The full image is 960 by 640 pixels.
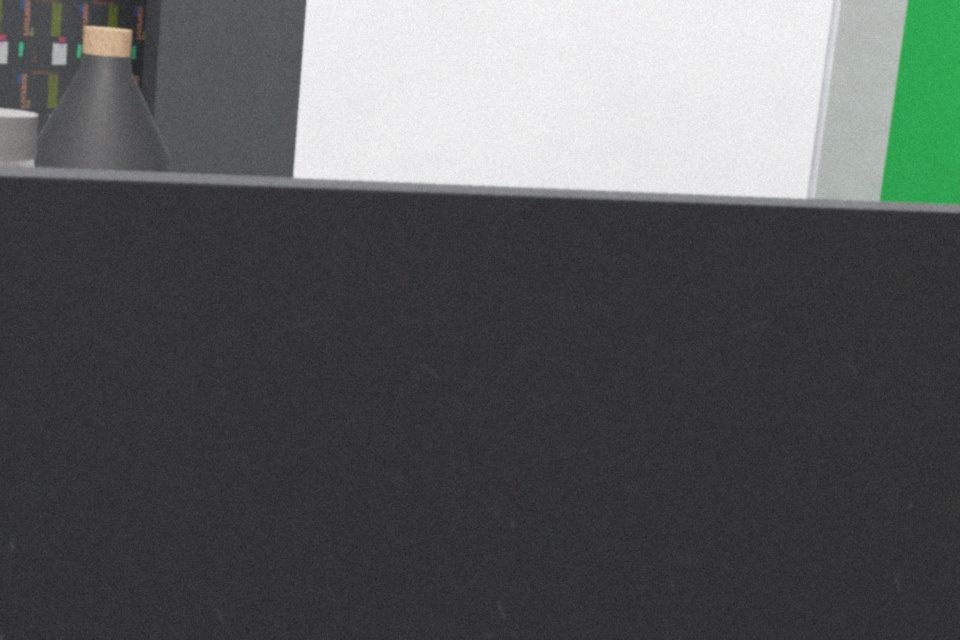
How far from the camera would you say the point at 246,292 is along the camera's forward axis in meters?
0.51

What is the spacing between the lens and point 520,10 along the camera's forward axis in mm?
807

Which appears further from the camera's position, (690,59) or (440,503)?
(690,59)

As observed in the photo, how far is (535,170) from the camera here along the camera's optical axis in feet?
2.69

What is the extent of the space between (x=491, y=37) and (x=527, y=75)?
0.93 inches

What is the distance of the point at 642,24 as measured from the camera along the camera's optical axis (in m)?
0.80

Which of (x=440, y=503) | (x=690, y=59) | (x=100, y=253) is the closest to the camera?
(x=100, y=253)

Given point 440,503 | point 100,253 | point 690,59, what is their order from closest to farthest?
point 100,253 < point 440,503 < point 690,59

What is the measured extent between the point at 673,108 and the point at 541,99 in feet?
0.20

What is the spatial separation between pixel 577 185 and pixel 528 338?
279mm

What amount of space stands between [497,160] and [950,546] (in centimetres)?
28.9

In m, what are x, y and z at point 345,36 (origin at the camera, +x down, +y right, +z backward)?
(-0.130, -0.062, -0.825)

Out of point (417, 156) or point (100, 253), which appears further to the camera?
point (417, 156)

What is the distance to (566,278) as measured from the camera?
54.8cm

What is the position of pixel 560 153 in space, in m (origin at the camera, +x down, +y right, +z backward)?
(-0.076, 0.037, -0.815)

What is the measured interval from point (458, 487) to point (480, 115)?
0.31m

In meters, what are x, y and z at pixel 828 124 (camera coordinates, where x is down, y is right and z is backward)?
(-0.426, 0.760, -3.909)

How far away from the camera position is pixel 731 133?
0.80 m

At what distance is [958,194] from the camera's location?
92.71 inches

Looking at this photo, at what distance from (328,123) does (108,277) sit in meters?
0.35

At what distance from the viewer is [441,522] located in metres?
0.55

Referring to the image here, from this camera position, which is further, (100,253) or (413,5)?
(413,5)

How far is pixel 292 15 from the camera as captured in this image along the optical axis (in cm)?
428.1
